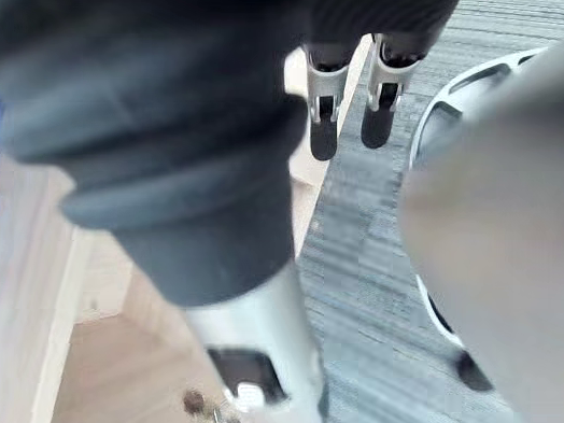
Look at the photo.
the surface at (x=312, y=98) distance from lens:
15.8 cm.
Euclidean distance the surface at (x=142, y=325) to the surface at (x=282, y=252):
73.9 cm.
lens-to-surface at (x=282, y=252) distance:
6.3 cm.
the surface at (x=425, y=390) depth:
52.6 cm.
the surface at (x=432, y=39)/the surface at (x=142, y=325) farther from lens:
The surface at (x=142, y=325).
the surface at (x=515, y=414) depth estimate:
47.3 cm.
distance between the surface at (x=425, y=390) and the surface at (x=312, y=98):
55.9 cm.
